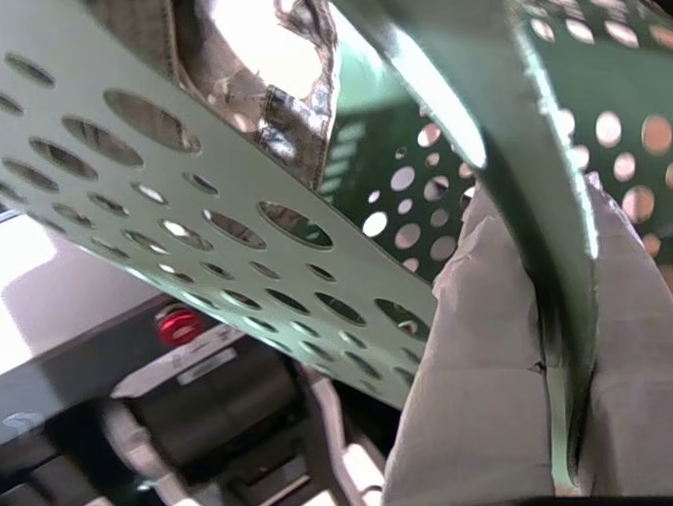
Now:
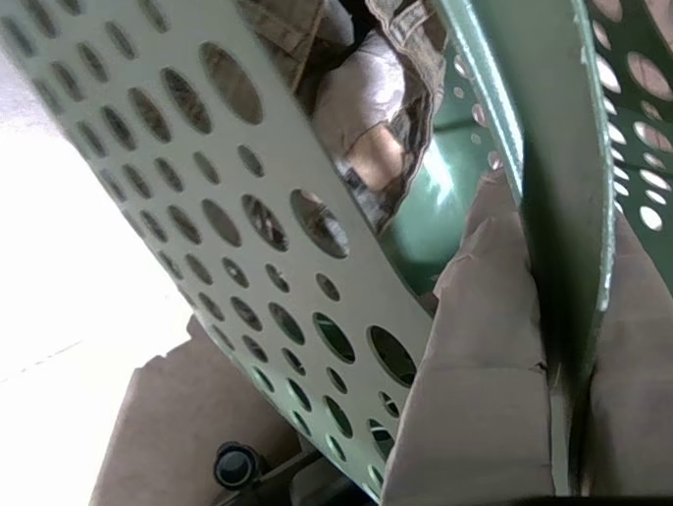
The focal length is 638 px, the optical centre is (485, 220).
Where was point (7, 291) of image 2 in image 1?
out of view
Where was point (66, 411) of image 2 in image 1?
out of view
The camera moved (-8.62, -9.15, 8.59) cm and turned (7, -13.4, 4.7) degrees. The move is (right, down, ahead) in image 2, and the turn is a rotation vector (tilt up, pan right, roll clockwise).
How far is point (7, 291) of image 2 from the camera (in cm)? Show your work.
Match in image 1: out of view, so can't triangulate
Depth by eye ≈ 42.6 cm
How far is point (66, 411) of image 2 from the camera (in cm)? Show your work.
Match in image 1: out of view, so can't triangulate
Depth by eye ≈ 49.7 cm
